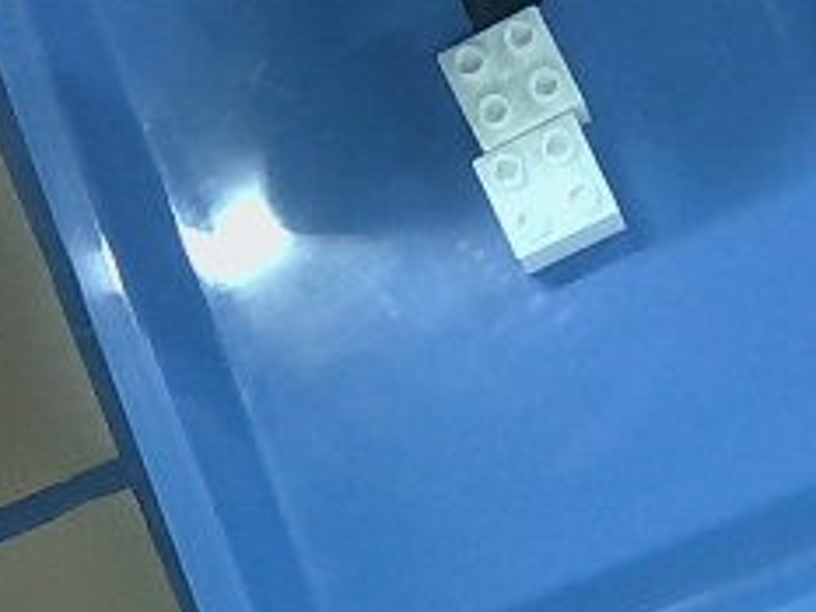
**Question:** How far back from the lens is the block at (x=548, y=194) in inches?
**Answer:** 18.0 in

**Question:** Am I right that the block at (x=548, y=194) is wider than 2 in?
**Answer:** No

